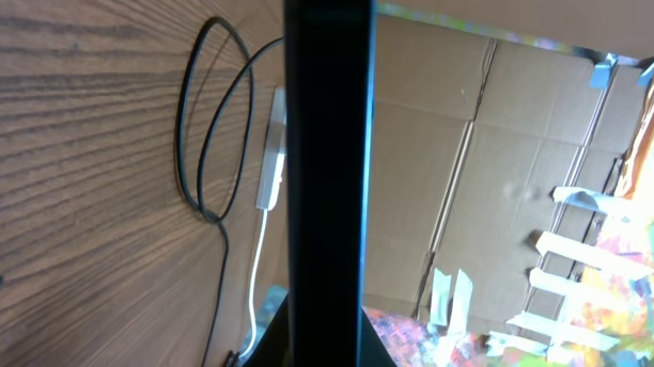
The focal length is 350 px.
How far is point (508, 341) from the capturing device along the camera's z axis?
40.92 inches

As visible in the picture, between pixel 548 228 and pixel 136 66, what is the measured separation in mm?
1074

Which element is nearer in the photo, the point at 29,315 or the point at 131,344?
the point at 29,315

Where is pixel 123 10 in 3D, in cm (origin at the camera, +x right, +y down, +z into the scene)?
(-10.7, -9.1, 18.1)

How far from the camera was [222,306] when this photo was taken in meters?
0.51

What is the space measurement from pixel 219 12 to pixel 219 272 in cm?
31.7

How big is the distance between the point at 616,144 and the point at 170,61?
3.614 feet

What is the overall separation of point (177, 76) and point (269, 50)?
243 millimetres

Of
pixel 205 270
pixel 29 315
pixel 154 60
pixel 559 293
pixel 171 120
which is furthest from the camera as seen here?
pixel 559 293

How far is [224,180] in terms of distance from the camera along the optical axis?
1.312 feet

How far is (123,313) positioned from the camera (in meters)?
0.24

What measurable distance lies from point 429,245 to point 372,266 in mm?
175

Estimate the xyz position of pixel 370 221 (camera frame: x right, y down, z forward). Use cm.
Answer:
(12.4, 11.0, 100.4)

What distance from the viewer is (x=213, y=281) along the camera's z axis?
1.431ft

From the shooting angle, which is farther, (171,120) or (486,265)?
(486,265)

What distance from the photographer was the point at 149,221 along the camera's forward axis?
0.25 metres

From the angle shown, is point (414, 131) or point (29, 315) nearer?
point (29, 315)

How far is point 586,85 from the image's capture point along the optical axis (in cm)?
89.0

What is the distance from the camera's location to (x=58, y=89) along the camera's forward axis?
0.498 ft

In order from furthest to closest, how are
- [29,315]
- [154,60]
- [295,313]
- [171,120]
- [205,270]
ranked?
[205,270] → [171,120] → [154,60] → [29,315] → [295,313]

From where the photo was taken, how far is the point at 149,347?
0.30 metres

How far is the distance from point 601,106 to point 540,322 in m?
0.63

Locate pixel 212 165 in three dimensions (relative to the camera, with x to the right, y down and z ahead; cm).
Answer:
(-11.7, -1.8, 35.3)
